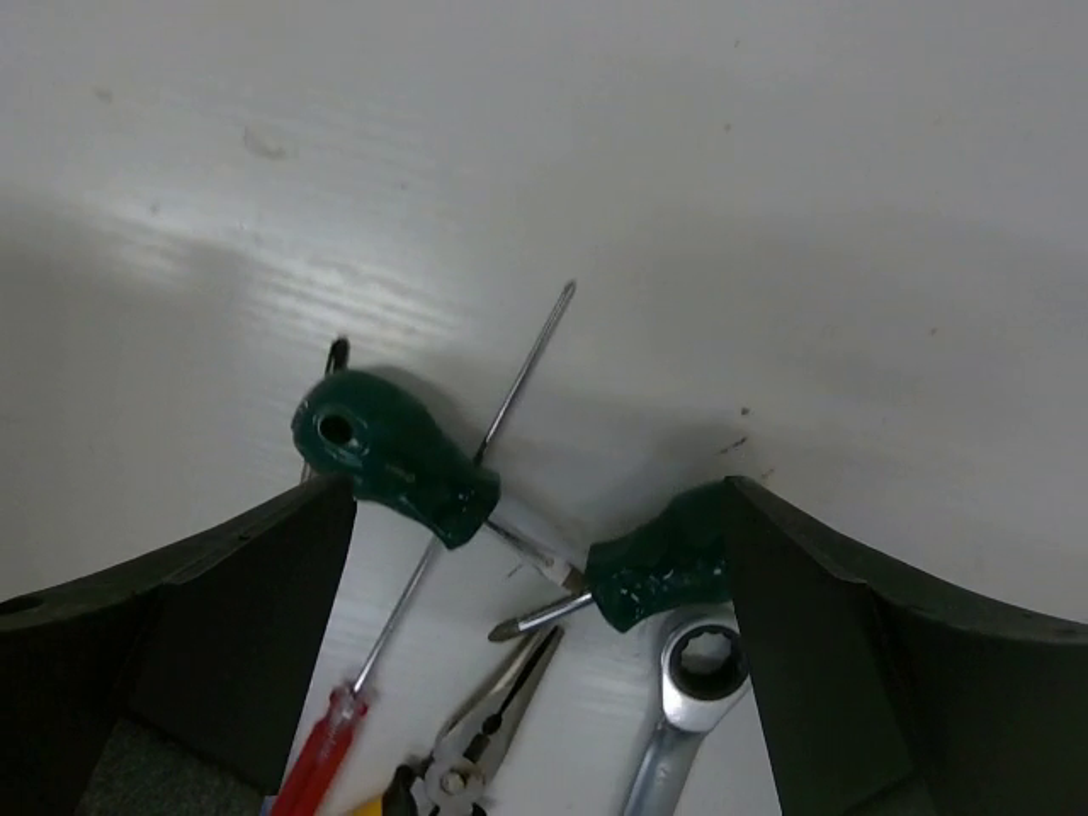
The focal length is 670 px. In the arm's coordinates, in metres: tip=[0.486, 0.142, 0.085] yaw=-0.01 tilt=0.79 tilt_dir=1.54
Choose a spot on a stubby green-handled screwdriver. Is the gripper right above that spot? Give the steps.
Stubby green-handled screwdriver: at (667, 565)
Going straight down, the gripper lands at: (538, 447)
Gap right in the picture ≈ 0.037 m
Gap up in the picture ≈ -0.030 m
Picture right, in the arm's axes = (cos(yaw), sin(yaw)) = (cos(-0.01), sin(-0.01)) = (1.000, -0.010)
Picture up, in the arm's axes = (-sin(yaw), cos(yaw)) = (0.010, 1.000)
Move = gap right × picture right + gap up × picture up = 0.037 × (1.000, -0.010) + (-0.030) × (0.010, 1.000) = (0.037, -0.030) m
Target = tip + move = (0.486, 0.142) + (0.037, -0.030) = (0.523, 0.112) m
Length of the move = √(0.037² + (-0.030)²) = 0.048 m
Lined up (within 0.02 m)? 0.048 ≥ 0.02, so no
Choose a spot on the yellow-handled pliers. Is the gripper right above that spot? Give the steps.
Yellow-handled pliers: at (447, 782)
Going straight down, the gripper lands at: (538, 447)
Gap right in the picture ≈ -0.029 m
Gap up in the picture ≈ -0.108 m
Picture right, in the arm's axes = (cos(yaw), sin(yaw)) = (cos(-0.01), sin(-0.01)) = (1.000, -0.010)
Picture up, in the arm's axes = (-sin(yaw), cos(yaw)) = (0.010, 1.000)
Move = gap right × picture right + gap up × picture up = -0.029 × (1.000, -0.010) + (-0.108) × (0.010, 1.000) = (-0.030, -0.108) m
Target = tip + move = (0.486, 0.142) + (-0.030, -0.108) = (0.456, 0.034) m
Length of the move = √((-0.030)² + (-0.108)²) = 0.112 m
Lined up (within 0.02 m)? 0.112 ≥ 0.02, so no
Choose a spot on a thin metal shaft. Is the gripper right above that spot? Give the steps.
Thin metal shaft: at (413, 585)
Going straight down, the gripper lands at: (538, 447)
Gap right in the picture ≈ -0.040 m
Gap up in the picture ≈ -0.044 m
Picture right, in the arm's axes = (cos(yaw), sin(yaw)) = (cos(-0.01), sin(-0.01)) = (1.000, -0.010)
Picture up, in the arm's axes = (-sin(yaw), cos(yaw)) = (0.010, 1.000)
Move = gap right × picture right + gap up × picture up = -0.040 × (1.000, -0.010) + (-0.044) × (0.010, 1.000) = (-0.040, -0.044) m
Target = tip + move = (0.486, 0.142) + (-0.040, -0.044) = (0.446, 0.098) m
Length of the move = √((-0.040)² + (-0.044)²) = 0.059 m
Lined up (within 0.02 m)? 0.059 ≥ 0.02, so no
